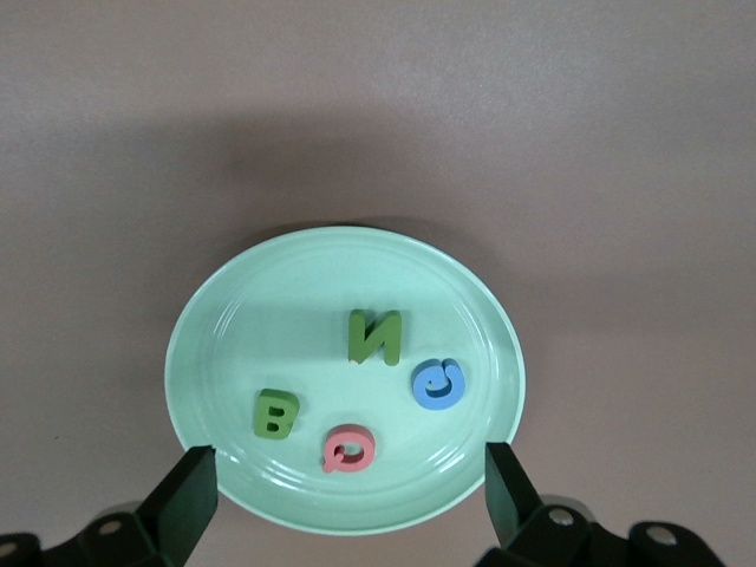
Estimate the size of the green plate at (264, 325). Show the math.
Physical size ≈ 19.4 cm
Opposite edges: (165, 380), (523, 380)
Size in pixels = 523 - 165 = 358 px
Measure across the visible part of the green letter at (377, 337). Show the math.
Physical size ≈ 2.8 cm
Opposite edges: (348, 336), (399, 338)
Size in pixels = √((399 - 348)² + (338 - 336)²) = 51 px
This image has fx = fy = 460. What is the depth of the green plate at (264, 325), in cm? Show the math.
Depth = focal length · physical size / size in pixels = 460 · 19.4 / 358 = 24.9 cm
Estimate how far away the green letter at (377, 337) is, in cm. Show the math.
Depth = focal length · physical size / size in pixels = 460 · 2.8 / 51 = 25.3 cm
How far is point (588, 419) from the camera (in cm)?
28.9
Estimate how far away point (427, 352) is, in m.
0.268
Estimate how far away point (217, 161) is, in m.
0.234
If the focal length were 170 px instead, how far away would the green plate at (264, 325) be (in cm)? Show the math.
Depth = focal length · physical size / size in pixels = 170 · 19.4 / 358 = 9.2 cm
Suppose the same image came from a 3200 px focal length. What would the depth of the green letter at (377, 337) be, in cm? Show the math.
Depth = focal length · physical size / size in pixels = 3200 · 2.8 / 51 = 175.7 cm
